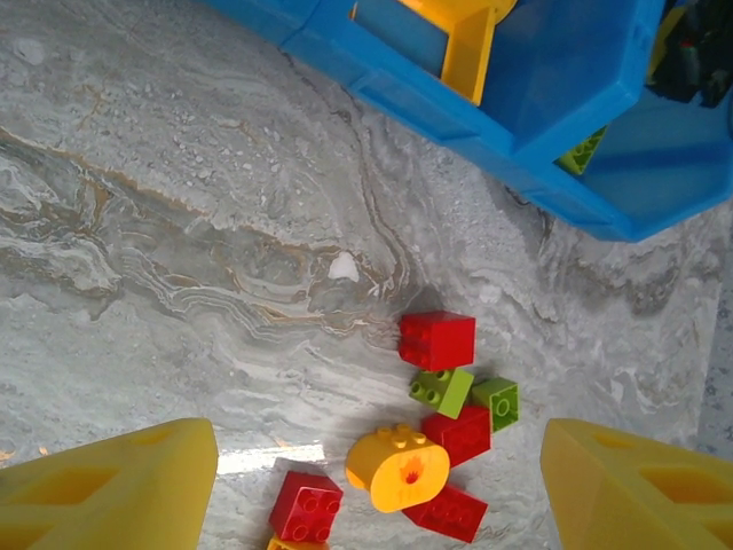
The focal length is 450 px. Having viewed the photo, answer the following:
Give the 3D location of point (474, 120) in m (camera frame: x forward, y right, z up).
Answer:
(0.250, 0.057, 0.086)

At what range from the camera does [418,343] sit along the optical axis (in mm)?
290

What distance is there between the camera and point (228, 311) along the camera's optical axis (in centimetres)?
24.1

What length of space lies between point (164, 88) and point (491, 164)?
0.626 feet

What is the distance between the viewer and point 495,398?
1.123 ft

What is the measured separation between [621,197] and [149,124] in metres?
0.344

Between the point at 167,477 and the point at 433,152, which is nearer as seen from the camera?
the point at 167,477

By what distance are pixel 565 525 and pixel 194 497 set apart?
7.0 centimetres

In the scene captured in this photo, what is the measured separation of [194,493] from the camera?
84 mm

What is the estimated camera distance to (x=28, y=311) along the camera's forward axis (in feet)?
0.634

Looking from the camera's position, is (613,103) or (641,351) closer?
(613,103)

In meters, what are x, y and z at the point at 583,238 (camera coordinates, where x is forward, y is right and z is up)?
(0.413, 0.195, 0.034)

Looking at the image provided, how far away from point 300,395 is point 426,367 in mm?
80

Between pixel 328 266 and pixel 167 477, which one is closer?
pixel 167 477

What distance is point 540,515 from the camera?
41.9cm

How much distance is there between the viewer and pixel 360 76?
8.69 inches

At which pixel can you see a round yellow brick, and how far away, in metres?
(399, 466), 0.277 metres

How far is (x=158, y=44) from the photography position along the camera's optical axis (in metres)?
0.210
